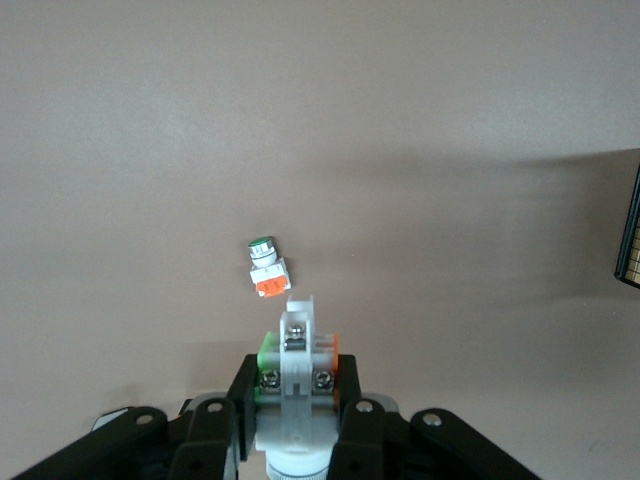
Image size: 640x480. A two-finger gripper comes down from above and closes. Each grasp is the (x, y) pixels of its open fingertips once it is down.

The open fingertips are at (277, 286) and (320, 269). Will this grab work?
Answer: No

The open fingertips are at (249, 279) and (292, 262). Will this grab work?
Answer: Yes

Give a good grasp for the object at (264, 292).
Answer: [[244, 271], [291, 256]]

